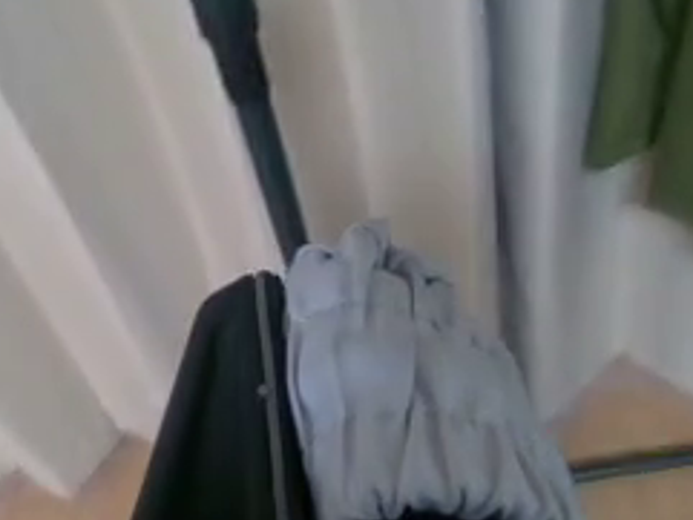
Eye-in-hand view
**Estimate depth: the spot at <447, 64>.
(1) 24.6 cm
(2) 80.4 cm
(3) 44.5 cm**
(2)

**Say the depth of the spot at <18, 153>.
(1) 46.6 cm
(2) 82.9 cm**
(2)

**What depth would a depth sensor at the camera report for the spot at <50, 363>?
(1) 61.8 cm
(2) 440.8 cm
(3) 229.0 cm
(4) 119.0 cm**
(4)

